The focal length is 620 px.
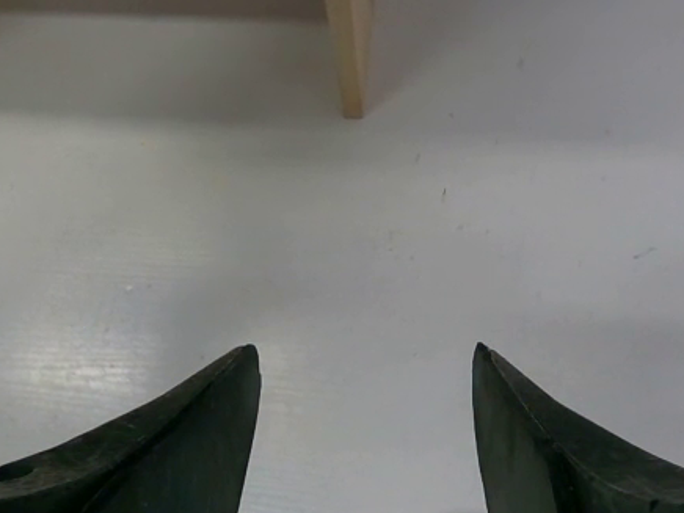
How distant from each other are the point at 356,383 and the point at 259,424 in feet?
0.23

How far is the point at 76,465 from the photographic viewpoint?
0.08 metres

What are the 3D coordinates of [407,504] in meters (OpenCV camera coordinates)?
(0.042, 0.159, 0.385)

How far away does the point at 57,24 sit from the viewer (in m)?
0.55

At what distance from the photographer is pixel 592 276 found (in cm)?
42.6

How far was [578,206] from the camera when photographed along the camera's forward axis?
1.462 ft

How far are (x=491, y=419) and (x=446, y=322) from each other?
0.31 m

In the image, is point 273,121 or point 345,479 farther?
point 273,121

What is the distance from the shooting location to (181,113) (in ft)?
1.66

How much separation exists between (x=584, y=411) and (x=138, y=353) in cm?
30.8

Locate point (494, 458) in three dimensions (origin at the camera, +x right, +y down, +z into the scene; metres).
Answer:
(0.029, 0.038, 0.112)

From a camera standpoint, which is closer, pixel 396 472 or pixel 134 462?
pixel 134 462

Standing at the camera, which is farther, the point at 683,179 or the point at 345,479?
the point at 683,179

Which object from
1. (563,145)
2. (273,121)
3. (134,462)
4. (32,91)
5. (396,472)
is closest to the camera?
(134,462)

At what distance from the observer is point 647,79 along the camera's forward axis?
0.48 meters

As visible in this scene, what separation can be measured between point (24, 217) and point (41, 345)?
0.10m

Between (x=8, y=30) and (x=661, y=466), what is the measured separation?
62.1 cm

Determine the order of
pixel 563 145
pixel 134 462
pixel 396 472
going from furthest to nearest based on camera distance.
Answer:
pixel 563 145, pixel 396 472, pixel 134 462

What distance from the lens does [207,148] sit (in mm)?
493

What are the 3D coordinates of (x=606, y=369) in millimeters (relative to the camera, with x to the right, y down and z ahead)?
(179, 76, 402)

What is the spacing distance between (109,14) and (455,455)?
461 mm

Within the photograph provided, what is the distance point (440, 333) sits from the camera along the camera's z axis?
423 millimetres

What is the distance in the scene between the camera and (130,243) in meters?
0.47
